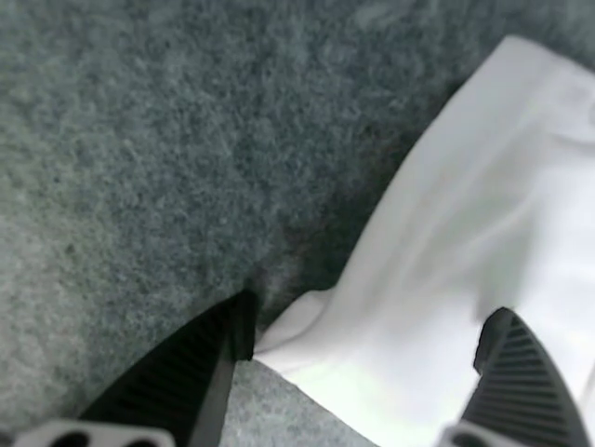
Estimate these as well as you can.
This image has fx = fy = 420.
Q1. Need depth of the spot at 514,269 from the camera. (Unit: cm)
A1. about 12.4cm

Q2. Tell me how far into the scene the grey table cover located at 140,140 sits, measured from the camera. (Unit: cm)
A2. about 10.4cm

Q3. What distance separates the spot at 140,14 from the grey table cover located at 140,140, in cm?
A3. about 2.8cm

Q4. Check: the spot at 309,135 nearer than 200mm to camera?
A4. yes

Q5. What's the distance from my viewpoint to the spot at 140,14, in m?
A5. about 0.094m

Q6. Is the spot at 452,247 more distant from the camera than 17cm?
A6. no

